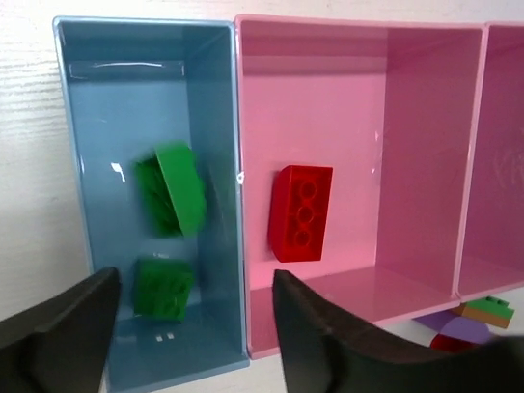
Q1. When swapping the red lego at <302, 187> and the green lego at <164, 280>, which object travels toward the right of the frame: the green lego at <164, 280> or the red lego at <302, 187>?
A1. the green lego

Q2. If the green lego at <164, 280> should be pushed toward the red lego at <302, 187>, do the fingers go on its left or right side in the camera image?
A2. left

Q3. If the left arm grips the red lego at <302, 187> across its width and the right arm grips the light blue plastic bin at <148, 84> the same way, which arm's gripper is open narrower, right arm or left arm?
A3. left arm

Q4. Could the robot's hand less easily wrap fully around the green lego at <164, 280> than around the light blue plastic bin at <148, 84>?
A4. no

